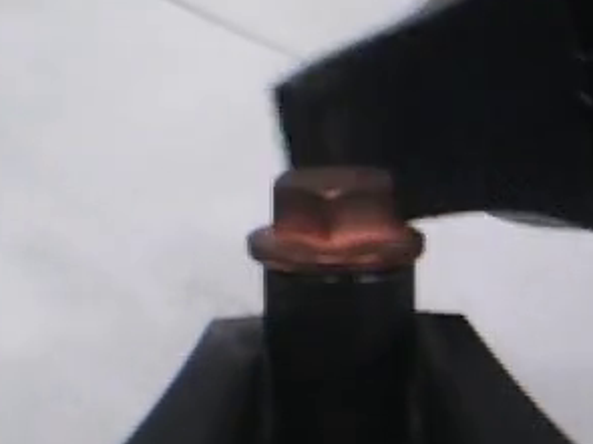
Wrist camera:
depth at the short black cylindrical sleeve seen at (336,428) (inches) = 4.3
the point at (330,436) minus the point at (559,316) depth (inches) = -19.6
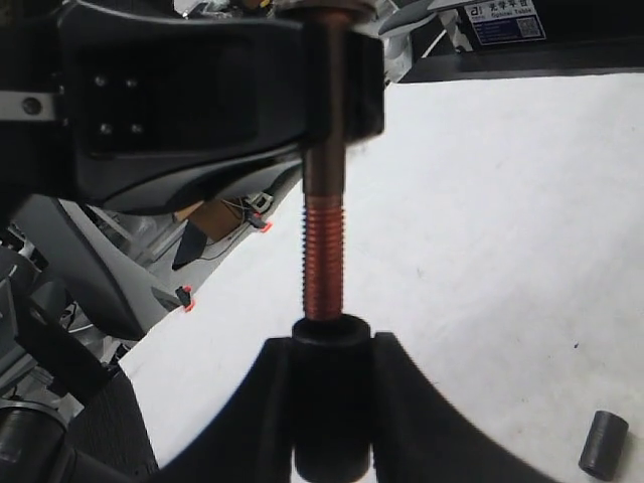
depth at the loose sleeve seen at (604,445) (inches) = 10.4
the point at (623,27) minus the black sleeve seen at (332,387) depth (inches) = 16.2
